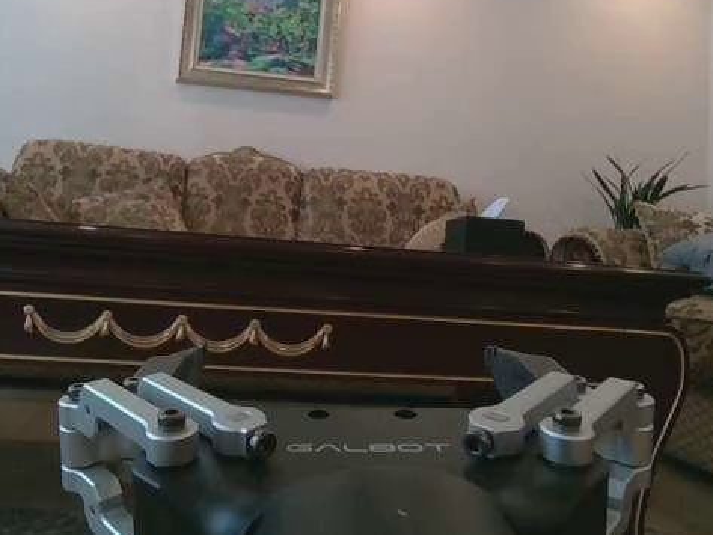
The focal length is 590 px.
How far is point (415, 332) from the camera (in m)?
0.919
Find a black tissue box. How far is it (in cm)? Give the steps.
Position in the image: (471, 234)
Edge pixels: (445, 233), (527, 238)
Size in the image = √((527 - 445)² + (238 - 233)²) = 82 px
Actual size ≈ 15.9 cm
Depth = focal length · actual size / size in the image = 590 · 15.9 / 82 = 114.4 cm
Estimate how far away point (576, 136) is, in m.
3.224
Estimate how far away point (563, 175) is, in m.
3.195
